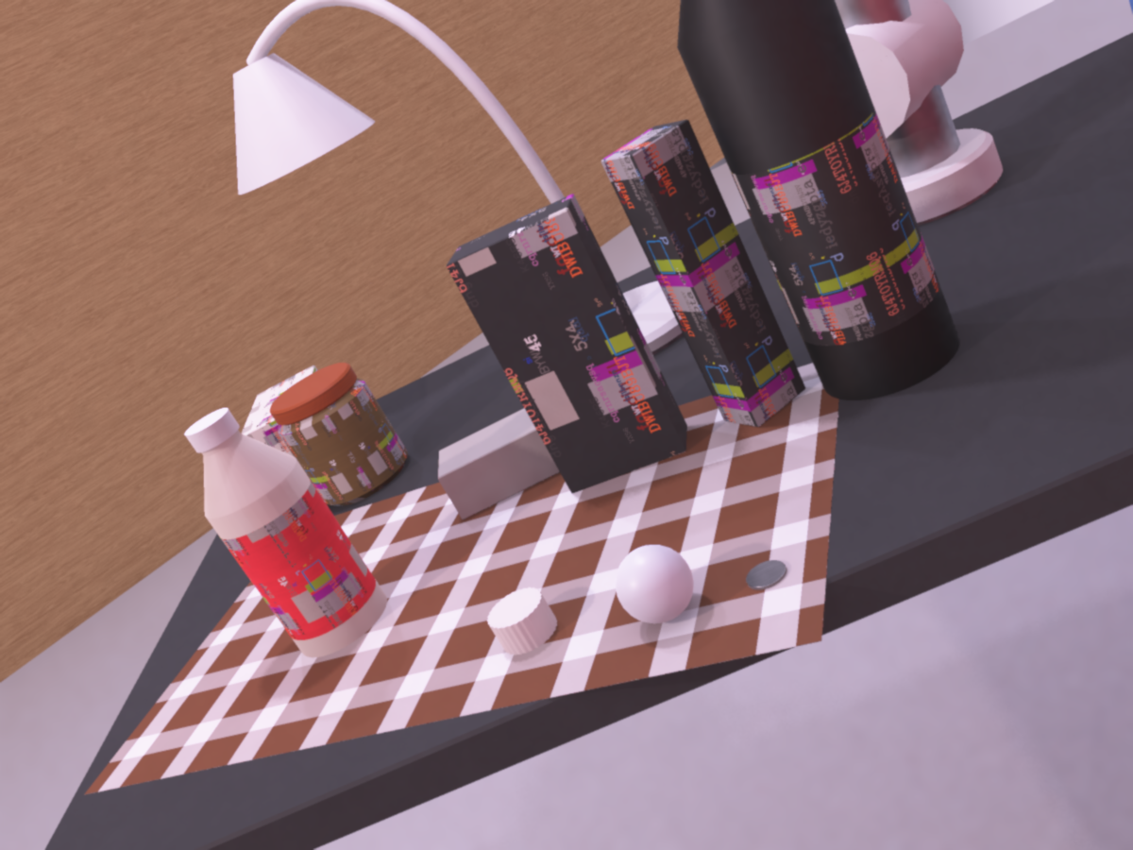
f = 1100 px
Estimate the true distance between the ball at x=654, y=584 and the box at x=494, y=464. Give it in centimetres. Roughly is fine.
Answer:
~26 centimeters.
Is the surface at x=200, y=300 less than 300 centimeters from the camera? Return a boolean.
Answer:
False
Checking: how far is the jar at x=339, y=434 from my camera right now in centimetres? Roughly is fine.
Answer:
~90 centimeters.
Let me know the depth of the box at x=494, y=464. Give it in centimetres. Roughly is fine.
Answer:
~78 centimeters.
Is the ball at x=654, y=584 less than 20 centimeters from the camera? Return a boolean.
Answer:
False
